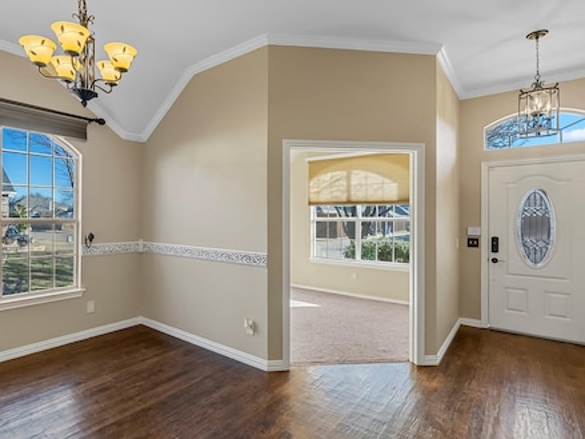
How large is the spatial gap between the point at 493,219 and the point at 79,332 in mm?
5217

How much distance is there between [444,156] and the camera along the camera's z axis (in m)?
4.10

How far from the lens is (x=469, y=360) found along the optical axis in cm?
389

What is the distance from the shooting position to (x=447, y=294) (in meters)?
4.27

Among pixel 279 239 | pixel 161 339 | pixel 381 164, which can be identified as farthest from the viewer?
pixel 381 164

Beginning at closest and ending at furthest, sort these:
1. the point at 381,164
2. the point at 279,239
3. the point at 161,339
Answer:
1. the point at 279,239
2. the point at 161,339
3. the point at 381,164

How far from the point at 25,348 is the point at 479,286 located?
5.37 meters

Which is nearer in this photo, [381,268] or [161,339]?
[161,339]

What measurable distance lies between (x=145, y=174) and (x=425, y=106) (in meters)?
3.30

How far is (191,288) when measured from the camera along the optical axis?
3975mm

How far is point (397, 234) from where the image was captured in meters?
6.46

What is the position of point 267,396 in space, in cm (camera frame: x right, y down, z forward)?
(-22, 142, 288)

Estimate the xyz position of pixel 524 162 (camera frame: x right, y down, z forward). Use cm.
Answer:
(273, -68, 476)

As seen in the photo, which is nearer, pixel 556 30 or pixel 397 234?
pixel 556 30

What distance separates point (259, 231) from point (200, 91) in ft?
5.67

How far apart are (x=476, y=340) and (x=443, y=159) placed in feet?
7.09

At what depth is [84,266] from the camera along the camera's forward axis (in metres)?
3.91

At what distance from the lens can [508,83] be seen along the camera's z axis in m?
4.74

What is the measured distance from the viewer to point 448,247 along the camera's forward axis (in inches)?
170

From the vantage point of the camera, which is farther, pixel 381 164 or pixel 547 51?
pixel 381 164

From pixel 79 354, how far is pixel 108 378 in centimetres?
73

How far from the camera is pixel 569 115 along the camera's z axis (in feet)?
15.4

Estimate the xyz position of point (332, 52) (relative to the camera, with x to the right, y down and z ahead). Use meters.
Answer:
(0.35, -1.56, 3.47)
